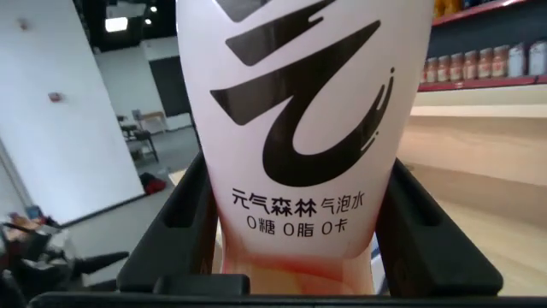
In this image, the depth of the pink bottle at (298, 85) is roughly 61 millimeters.
The camera depth at the point at (208, 283) is 62 millimeters.
Relative to the camera, the point at (197, 72) sits at a depth of 68 millimeters.
